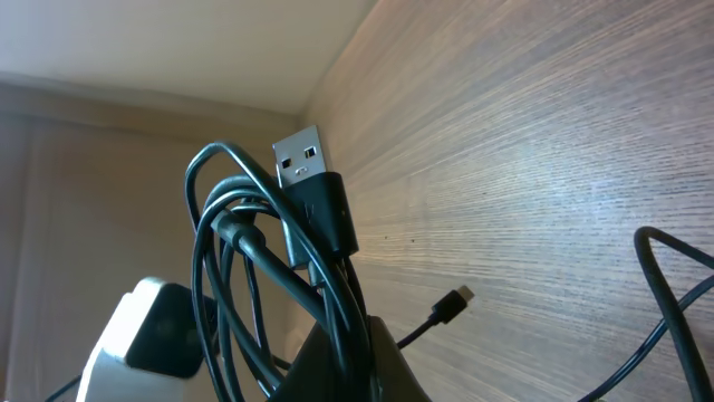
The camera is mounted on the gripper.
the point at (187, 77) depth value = 80.0 cm
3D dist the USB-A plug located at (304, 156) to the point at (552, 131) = 20.0 cm
